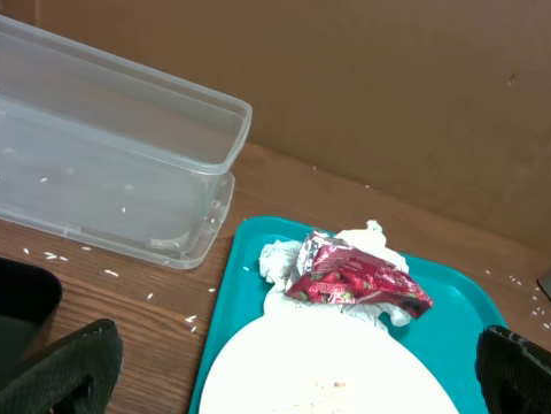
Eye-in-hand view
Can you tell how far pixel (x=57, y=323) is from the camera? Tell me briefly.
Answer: 10.2 in or so.
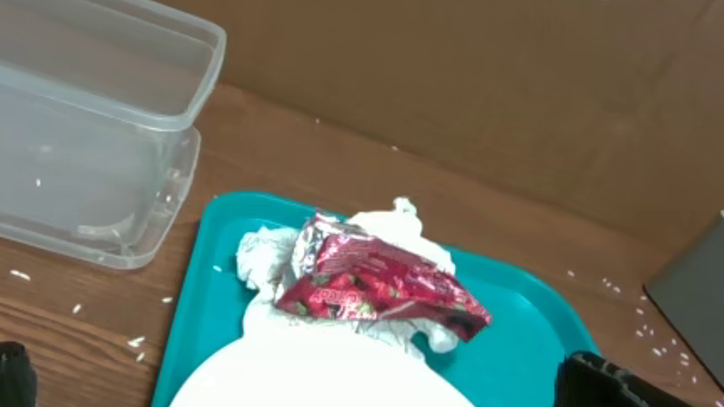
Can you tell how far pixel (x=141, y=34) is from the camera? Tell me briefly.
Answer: 15.5 in or so.
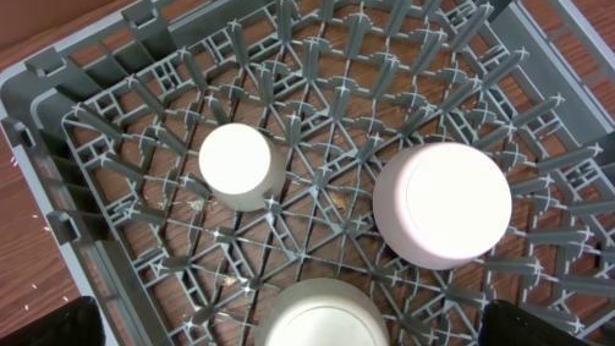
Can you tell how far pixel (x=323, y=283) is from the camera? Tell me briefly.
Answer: 13.5 in or so.
